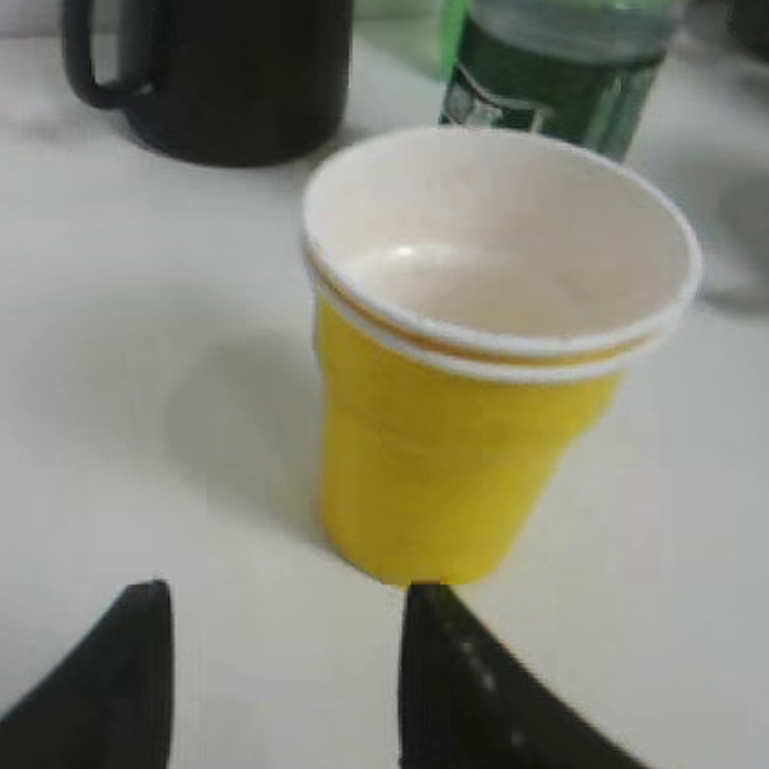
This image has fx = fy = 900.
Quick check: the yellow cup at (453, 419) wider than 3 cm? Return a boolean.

True

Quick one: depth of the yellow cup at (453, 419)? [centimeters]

15 cm

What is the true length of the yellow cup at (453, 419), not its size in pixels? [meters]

0.08 m

